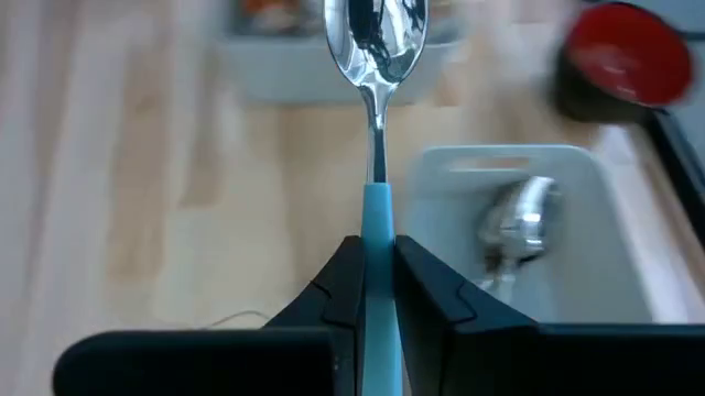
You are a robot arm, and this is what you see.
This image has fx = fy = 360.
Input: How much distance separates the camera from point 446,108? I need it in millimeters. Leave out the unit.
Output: 337
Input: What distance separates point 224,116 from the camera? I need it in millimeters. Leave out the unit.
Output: 311
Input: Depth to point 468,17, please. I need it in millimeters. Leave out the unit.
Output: 382
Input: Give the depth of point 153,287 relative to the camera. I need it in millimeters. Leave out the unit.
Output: 256
